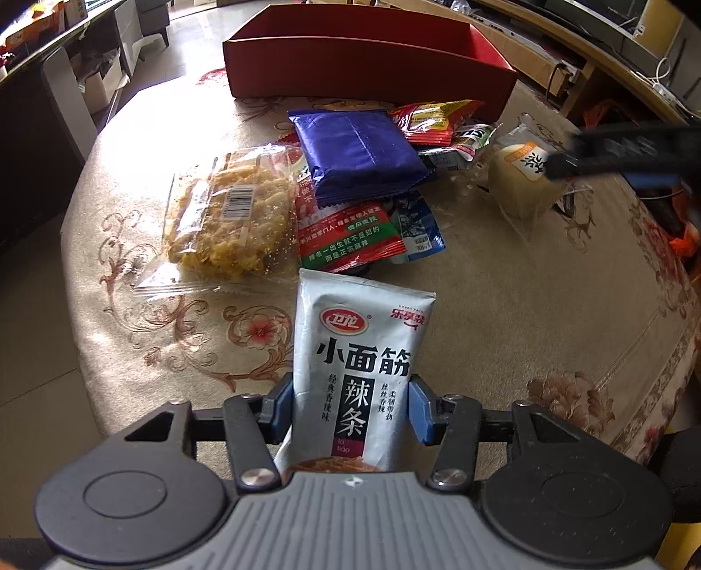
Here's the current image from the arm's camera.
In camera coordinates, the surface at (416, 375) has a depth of 0.137 metres.
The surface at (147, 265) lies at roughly 0.181 metres from the camera.
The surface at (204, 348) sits 0.163 metres from the camera.
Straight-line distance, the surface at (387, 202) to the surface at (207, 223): 0.106 metres.
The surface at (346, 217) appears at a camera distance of 0.184 metres.
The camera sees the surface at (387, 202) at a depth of 0.192 metres.
